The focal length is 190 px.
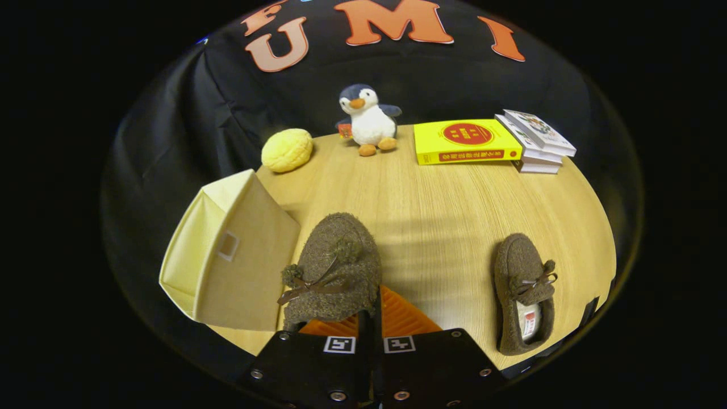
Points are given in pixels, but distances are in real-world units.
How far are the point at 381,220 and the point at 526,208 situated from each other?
306 millimetres

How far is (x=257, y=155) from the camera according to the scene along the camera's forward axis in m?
0.90

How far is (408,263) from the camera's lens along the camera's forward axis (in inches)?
11.19

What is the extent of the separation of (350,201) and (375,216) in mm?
71

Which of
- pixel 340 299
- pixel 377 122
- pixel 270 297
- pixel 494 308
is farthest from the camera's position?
pixel 377 122

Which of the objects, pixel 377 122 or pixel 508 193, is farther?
pixel 377 122

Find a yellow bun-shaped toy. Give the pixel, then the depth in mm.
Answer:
[286,150], 467 mm

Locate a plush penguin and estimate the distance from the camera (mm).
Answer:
[367, 119], 427 mm

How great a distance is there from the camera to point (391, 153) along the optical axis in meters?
0.47

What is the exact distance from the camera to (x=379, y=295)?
121mm

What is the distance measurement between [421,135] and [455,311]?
0.45 metres

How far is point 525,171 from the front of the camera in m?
0.32

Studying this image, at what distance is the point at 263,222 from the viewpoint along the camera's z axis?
265 mm

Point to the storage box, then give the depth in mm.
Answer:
(230,253), 189 mm

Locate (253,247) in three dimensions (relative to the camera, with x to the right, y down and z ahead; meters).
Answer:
(-0.172, 0.060, 0.233)

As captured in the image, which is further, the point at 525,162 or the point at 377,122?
the point at 377,122

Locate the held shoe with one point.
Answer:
[332, 267]

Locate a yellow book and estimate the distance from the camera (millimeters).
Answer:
(466,141), 366 millimeters

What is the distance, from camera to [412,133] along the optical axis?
51.6 cm

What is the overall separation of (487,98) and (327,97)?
24.28 inches

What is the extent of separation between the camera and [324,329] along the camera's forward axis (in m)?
0.08

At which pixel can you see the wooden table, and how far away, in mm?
(431, 209), 336 mm

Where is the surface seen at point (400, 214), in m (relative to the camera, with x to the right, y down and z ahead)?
(0.058, 0.005, 0.346)
